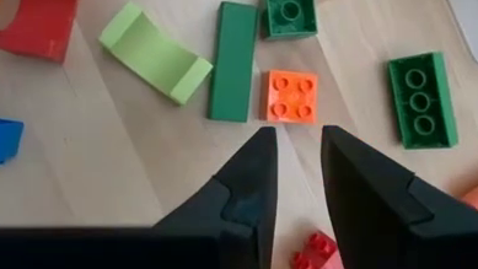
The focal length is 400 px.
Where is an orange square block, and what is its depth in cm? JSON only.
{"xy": [293, 96], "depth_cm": 25.2}
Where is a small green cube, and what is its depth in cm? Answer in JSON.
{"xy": [290, 10], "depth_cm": 26.1}
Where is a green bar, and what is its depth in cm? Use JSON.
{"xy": [232, 60], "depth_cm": 25.0}
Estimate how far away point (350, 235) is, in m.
0.082
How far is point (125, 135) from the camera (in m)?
0.245
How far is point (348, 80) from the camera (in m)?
0.285
